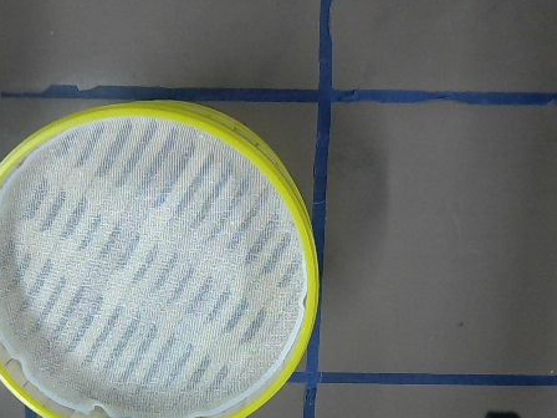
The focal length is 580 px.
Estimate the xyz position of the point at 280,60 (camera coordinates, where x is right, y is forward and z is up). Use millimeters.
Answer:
(1, 438, 112)

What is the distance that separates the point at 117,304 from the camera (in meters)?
0.39

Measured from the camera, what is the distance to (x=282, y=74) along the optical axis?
1.444 feet

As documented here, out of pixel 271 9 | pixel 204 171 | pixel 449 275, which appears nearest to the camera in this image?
pixel 204 171

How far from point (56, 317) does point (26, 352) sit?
29 millimetres

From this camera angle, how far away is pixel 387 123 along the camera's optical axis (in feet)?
1.48

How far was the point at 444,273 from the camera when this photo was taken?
0.48 m

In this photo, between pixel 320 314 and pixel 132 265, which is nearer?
pixel 132 265

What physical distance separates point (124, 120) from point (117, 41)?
0.10 m

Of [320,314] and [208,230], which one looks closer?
[208,230]

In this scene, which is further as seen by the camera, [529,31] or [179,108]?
[529,31]

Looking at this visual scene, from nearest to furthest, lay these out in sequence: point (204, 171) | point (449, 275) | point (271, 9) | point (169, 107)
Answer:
point (169, 107)
point (204, 171)
point (271, 9)
point (449, 275)

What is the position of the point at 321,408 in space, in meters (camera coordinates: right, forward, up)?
(0.037, 0.502, -0.174)

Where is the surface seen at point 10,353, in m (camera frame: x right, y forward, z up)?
(-0.174, 0.369, -0.094)

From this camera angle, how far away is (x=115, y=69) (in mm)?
436

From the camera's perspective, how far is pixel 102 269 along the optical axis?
0.38 m

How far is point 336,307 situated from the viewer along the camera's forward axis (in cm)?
48.2

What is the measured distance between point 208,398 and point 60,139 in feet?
0.64

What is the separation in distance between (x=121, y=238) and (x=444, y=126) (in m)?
0.26

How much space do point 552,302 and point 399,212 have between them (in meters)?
0.15

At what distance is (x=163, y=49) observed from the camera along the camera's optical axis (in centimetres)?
43.4

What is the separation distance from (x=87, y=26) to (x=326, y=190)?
0.719ft

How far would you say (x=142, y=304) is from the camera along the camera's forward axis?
388 mm
